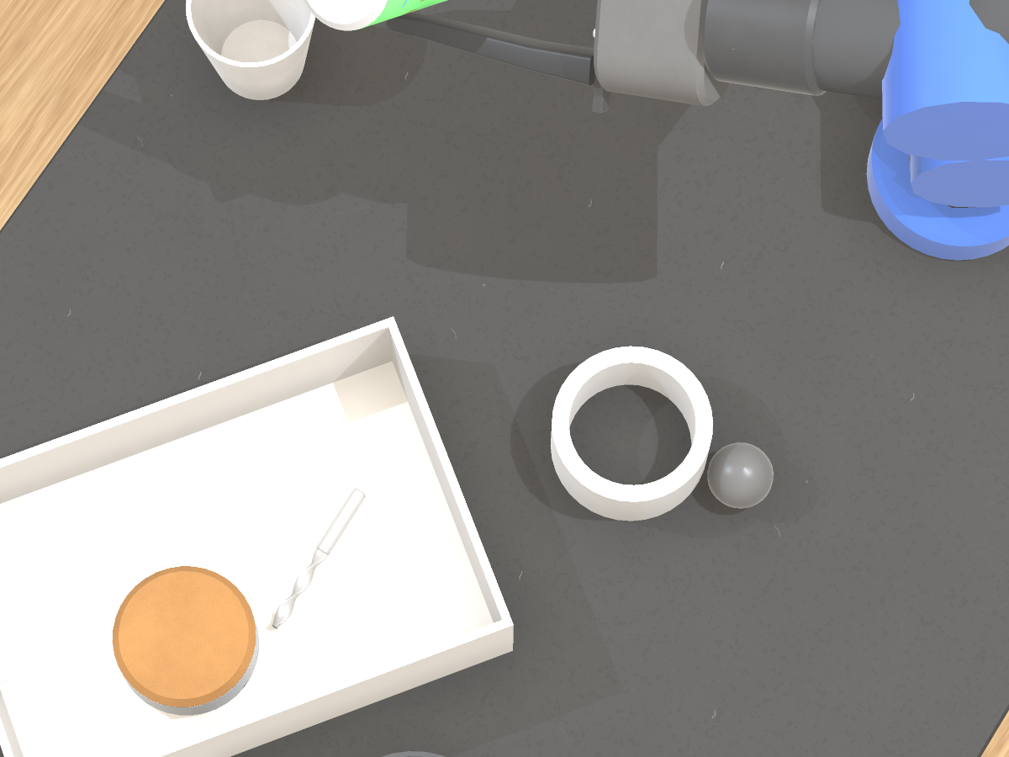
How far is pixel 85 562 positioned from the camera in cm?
202.8

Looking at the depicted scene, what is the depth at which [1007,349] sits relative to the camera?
206.9cm

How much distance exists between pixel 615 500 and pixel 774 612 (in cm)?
12.2

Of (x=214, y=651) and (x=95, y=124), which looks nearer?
(x=214, y=651)

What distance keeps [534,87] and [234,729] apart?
463 mm

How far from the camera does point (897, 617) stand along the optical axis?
2.022 metres

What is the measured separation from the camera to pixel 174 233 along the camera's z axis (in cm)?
208.9

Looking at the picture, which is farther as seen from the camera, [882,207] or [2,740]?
[882,207]

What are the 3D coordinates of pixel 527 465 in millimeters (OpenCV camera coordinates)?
(14, 53, 2048)

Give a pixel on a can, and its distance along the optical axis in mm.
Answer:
(186, 640), 1979 mm

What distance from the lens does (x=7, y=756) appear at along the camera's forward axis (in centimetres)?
192.2

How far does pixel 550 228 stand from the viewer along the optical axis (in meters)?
2.091

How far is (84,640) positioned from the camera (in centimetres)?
201.4

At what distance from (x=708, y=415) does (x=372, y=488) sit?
210mm

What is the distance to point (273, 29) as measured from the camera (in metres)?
2.123

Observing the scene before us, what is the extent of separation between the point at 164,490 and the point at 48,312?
0.137 metres

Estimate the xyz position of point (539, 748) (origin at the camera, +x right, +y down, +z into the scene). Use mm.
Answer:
(21, 220, 2000)
